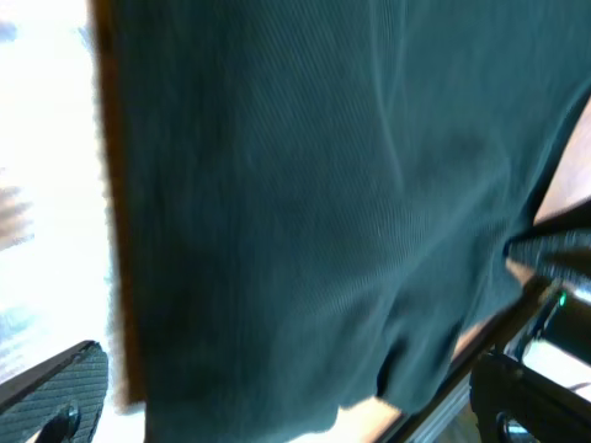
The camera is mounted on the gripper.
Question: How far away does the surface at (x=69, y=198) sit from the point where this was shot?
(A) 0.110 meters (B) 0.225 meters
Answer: A

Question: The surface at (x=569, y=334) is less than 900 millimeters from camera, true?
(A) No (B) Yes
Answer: B

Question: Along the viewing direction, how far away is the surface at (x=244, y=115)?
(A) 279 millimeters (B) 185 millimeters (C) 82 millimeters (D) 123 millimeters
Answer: D

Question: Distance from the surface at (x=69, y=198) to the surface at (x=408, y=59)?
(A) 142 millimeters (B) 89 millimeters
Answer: A

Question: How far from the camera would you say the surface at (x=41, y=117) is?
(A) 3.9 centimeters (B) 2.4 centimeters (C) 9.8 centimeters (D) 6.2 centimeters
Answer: C

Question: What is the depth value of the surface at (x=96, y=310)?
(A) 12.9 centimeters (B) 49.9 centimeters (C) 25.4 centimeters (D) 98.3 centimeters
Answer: A

